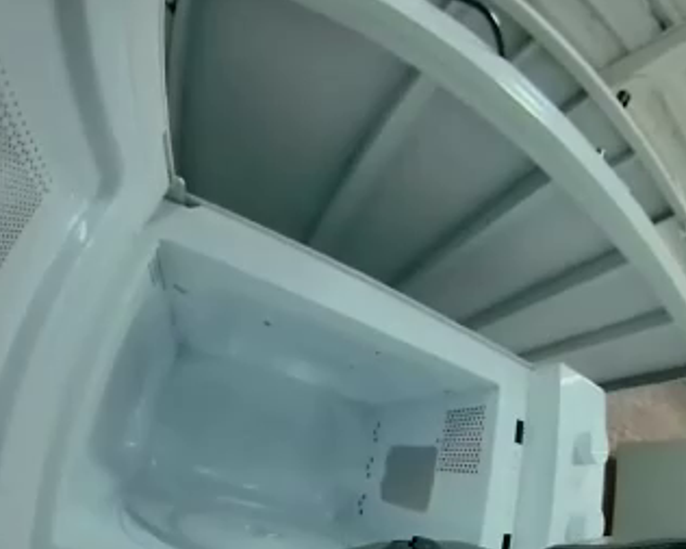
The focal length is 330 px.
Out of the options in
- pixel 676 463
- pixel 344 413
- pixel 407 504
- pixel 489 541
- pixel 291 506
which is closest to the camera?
pixel 489 541

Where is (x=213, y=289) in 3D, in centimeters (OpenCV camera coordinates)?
(-9.3, 0.8, 23.9)

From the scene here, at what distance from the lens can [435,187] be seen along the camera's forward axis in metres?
0.348

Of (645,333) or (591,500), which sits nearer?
(591,500)

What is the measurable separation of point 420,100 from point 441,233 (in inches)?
6.76

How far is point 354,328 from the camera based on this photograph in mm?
228

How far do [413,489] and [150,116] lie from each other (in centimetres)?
37.1

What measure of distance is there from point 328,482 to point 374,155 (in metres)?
0.410

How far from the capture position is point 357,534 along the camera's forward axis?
1.107ft

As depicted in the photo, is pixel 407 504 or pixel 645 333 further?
pixel 645 333

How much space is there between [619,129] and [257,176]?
25.77 inches

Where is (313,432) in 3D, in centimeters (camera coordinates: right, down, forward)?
(-4.6, 21.6, 42.0)

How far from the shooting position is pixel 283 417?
414 mm

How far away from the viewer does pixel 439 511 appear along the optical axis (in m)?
0.242

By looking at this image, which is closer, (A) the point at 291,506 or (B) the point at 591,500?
(B) the point at 591,500

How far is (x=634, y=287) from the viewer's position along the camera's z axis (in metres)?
0.325

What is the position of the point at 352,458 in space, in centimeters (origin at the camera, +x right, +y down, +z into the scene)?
(0.8, 26.0, 41.7)

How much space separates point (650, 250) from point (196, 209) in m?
0.392

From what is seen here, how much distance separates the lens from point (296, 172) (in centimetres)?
38.2

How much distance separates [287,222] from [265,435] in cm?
28.4

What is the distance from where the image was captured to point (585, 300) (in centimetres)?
38.4

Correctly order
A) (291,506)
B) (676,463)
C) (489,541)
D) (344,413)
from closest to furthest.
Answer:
(489,541) → (291,506) → (344,413) → (676,463)

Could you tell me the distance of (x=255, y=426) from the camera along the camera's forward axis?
397 millimetres
